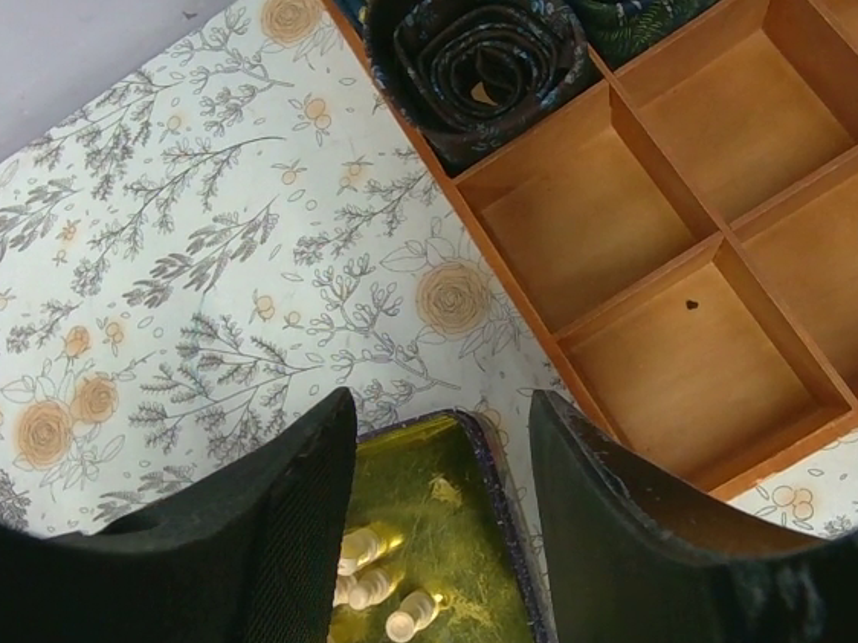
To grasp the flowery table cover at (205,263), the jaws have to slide left.
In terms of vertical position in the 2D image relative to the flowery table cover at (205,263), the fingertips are further down.
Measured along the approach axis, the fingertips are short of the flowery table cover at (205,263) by 19 centimetres.
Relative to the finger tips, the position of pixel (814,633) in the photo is lower.
